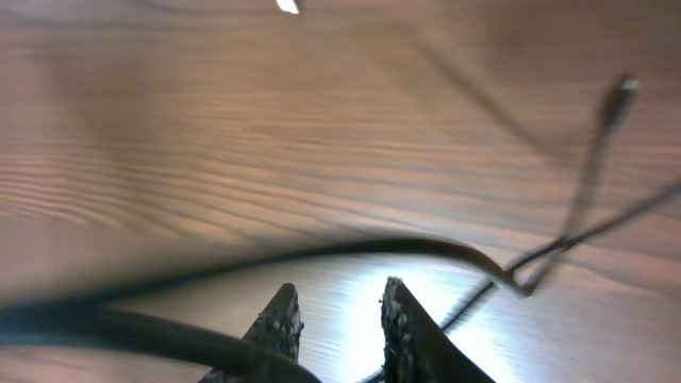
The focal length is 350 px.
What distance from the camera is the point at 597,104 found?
0.208 metres

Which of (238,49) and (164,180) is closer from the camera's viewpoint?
(238,49)

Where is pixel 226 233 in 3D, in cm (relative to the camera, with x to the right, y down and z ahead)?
(-10.4, 4.1, 32.1)

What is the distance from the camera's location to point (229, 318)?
32.9 cm

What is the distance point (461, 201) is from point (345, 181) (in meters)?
0.088

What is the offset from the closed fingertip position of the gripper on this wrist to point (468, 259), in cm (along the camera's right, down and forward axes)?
(9.3, 1.4, 14.9)

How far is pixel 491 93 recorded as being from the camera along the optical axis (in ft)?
0.751

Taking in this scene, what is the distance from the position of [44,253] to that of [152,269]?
18.9cm

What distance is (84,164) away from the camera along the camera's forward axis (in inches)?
15.26

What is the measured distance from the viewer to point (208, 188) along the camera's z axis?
32.4 cm

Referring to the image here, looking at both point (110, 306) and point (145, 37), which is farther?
point (110, 306)

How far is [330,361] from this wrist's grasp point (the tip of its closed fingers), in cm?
22.7

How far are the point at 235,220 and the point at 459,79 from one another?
220mm

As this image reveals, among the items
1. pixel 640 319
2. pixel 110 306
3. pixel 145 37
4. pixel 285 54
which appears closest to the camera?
pixel 640 319

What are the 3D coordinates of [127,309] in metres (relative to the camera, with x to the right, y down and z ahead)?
(-0.235, 0.133, 0.383)

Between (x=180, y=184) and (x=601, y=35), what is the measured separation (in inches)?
13.76

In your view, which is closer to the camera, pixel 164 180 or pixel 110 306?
pixel 164 180

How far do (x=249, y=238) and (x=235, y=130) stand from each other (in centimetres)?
9.8

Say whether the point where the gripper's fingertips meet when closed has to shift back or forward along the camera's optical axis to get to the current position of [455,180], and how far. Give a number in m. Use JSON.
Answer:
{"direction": "forward", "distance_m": 0.147}

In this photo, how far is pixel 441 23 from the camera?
237mm

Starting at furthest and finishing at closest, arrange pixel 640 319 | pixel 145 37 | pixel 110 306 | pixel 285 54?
pixel 110 306
pixel 145 37
pixel 285 54
pixel 640 319

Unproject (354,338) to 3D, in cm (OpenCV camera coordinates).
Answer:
(1.4, 12.2, 28.2)

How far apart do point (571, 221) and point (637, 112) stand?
0.241 ft

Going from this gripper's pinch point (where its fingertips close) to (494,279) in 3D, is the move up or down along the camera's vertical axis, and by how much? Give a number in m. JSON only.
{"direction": "down", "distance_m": 0.027}

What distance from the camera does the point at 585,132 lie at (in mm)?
212

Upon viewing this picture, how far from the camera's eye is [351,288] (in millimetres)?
279

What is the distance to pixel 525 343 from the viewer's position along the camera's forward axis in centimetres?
23.5
